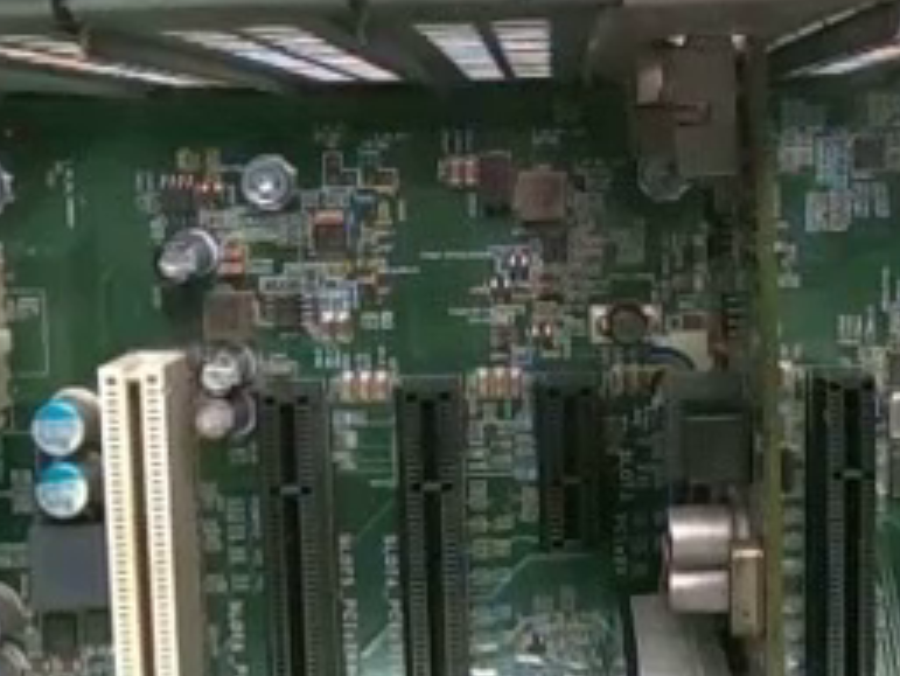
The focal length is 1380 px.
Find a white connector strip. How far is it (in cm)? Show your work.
Location: (145, 390)
Opposite edges: (112, 631), (203, 626)
Span in the image = sqrt((203 - 112)^2 + (631 - 626)^2) = 91 px
Physical span ≈ 1.3 cm
Distance = focal length * physical span / span in the image = 1380 * 1.3 / 91 = 19.7 cm
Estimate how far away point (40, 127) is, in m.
0.202
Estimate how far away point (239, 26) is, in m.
0.106
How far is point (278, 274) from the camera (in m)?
0.205
